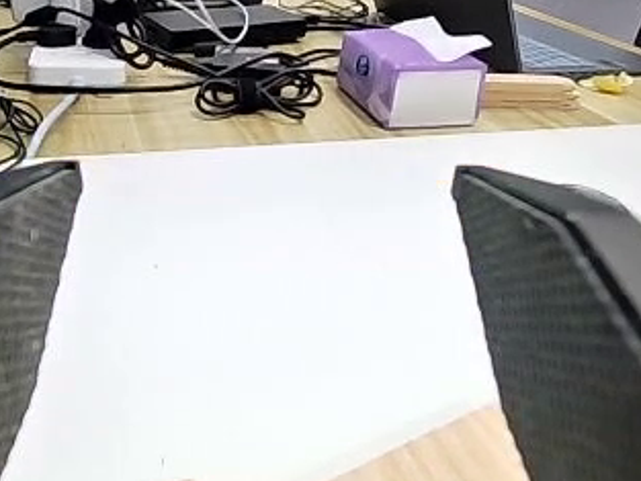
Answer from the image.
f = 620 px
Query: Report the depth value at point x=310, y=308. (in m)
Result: 0.358
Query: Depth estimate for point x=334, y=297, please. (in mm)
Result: 368
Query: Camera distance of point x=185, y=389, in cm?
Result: 29.7
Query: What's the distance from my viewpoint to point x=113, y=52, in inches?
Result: 23.9
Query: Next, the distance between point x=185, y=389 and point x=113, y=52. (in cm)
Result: 43.3
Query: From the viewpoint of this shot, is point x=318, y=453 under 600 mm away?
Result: yes
